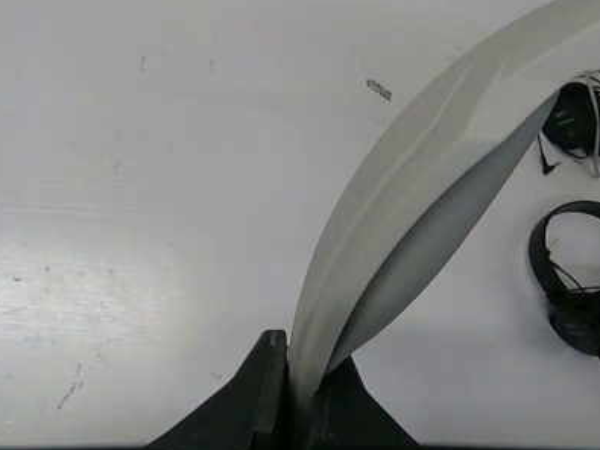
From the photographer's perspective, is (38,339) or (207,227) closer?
(38,339)

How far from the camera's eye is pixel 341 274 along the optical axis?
0.10 metres

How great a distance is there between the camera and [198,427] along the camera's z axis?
0.09 metres

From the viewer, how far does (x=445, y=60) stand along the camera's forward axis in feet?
2.21

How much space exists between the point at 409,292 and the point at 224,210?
1.565ft

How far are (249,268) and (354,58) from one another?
25.2 centimetres

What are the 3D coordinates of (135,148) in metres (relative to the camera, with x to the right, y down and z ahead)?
(-0.151, -0.070, 0.567)

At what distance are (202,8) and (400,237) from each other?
0.57 m

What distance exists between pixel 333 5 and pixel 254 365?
59.7 cm

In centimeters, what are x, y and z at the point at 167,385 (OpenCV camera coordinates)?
(-11.8, 14.3, 52.8)

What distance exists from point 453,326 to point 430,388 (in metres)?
0.07

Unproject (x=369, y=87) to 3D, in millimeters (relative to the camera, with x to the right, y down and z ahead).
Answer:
(74, -144, 642)

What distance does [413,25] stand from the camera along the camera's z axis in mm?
672

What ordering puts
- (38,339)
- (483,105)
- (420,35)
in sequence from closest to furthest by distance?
(483,105) → (38,339) → (420,35)

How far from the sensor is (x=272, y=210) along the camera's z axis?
586 mm

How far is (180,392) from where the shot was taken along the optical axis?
52.9 cm

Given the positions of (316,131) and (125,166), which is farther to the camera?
(316,131)

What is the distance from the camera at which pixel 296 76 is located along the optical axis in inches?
24.53

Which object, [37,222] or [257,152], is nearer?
[37,222]

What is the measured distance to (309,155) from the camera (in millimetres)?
608

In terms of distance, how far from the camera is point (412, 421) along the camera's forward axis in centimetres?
57.4

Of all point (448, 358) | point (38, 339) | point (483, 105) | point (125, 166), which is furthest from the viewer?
point (448, 358)

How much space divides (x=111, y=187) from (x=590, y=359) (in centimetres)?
53.4
